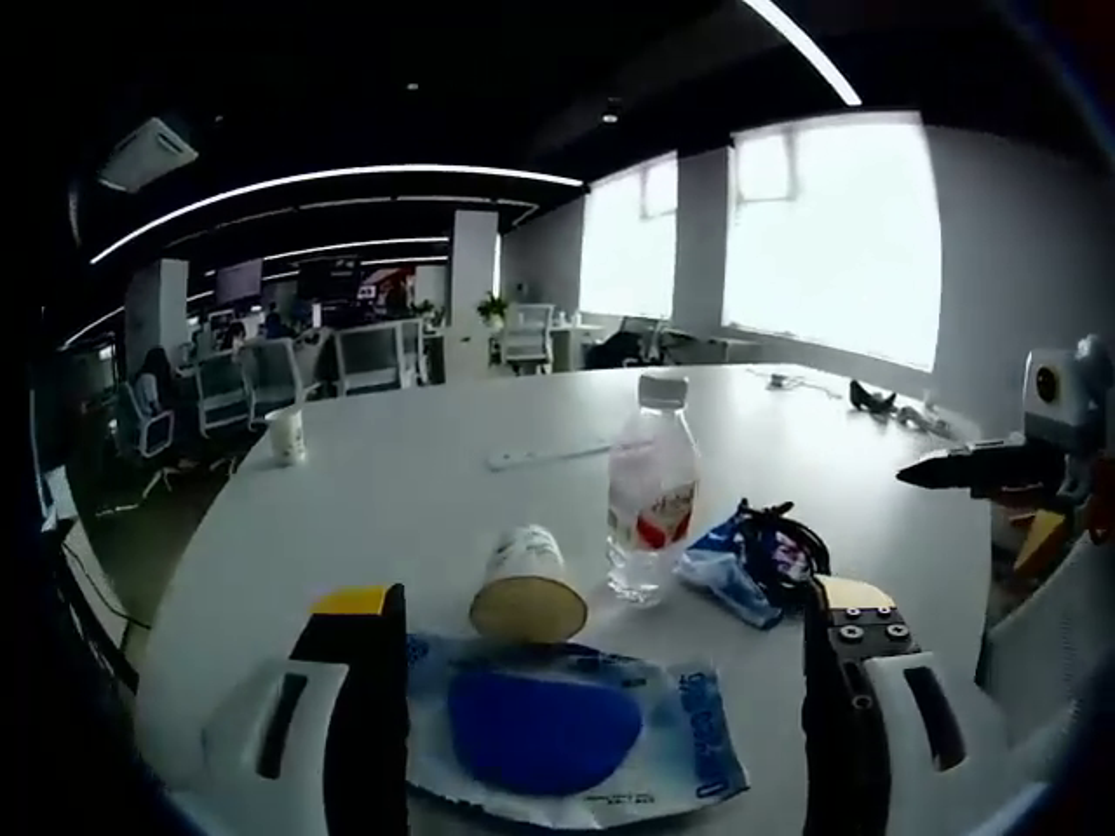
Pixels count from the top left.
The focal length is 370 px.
Does the bottle located at [652, 462] surpass 30 millimetres in width? Reply YES or NO.
Answer: YES
How far from the camera would you say the white strip located at [405, 166] is? Reply in plain English.
Answer: Relative to the camera, the white strip located at [405, 166] sits at a depth of 2716 millimetres.
Which sits in front relative to the camera, the bottle located at [652, 462] or the paper cup located at [284, 422]? Reply in plain English.
Answer: Measured from the camera, the closer of the bottle located at [652, 462] and the paper cup located at [284, 422] is the bottle.
How far off is the bottle located at [652, 462] from the paper cup located at [284, 422]? Reply in plain English.
Answer: The distance separating the paper cup located at [284, 422] and the bottle located at [652, 462] is roughly 549 millimetres.
